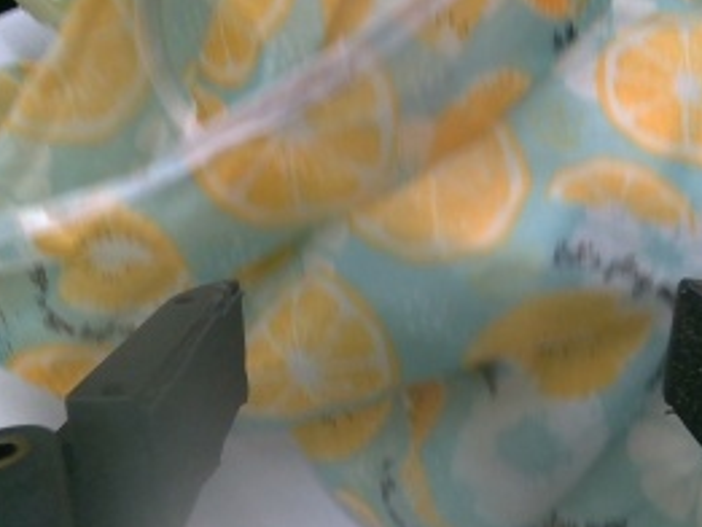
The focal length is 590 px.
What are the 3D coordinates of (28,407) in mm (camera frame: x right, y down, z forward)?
(-137, 61, 259)

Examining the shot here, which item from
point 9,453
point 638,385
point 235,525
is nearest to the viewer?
point 9,453

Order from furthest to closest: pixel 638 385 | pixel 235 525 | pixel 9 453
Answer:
pixel 235 525 → pixel 638 385 → pixel 9 453

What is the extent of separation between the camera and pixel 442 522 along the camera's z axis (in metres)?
0.166

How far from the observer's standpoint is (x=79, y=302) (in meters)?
0.170

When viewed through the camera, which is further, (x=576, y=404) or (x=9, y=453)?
(x=576, y=404)

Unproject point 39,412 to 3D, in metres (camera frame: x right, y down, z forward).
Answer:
(-0.130, 0.063, 0.256)

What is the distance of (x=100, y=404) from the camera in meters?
0.065

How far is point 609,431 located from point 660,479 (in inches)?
0.74

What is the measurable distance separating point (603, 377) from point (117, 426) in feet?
0.367

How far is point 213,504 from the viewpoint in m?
0.212

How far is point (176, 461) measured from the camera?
0.072 m

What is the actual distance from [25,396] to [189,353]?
22.7cm

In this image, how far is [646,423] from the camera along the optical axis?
0.456 feet

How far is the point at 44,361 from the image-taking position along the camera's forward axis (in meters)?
0.181

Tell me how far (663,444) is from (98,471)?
0.129m

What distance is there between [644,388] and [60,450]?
124mm

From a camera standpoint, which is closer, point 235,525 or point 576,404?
point 576,404

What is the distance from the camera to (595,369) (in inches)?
5.41

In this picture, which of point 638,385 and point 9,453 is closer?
point 9,453

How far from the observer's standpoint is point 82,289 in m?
0.168

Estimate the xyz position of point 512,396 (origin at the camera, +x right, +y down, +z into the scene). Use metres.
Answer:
(0.042, 0.034, 0.146)
